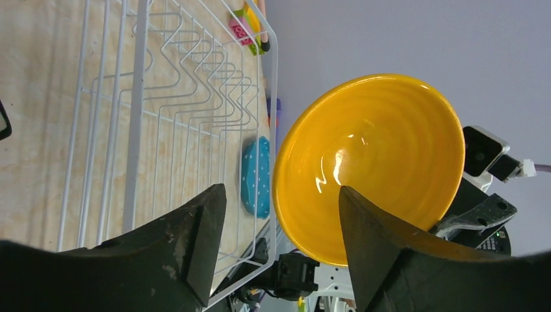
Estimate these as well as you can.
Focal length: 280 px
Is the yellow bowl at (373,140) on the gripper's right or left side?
right
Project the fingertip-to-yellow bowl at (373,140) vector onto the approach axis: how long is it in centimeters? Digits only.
5.0
